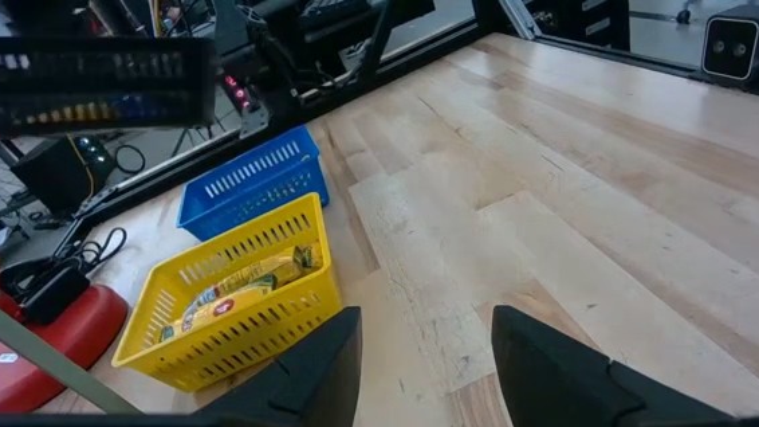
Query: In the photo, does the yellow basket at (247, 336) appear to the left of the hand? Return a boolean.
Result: True
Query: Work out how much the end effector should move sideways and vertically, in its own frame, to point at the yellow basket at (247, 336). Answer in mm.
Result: Left: 105 mm and down: 98 mm
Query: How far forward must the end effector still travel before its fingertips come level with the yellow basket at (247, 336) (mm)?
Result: Roughly 151 mm
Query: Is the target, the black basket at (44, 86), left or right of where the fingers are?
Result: Left
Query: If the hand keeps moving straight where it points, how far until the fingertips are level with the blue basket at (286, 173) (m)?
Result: Roughly 0.316 m
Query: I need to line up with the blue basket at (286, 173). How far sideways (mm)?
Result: Left: 110 mm
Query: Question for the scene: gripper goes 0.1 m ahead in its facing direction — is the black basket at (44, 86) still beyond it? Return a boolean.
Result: False
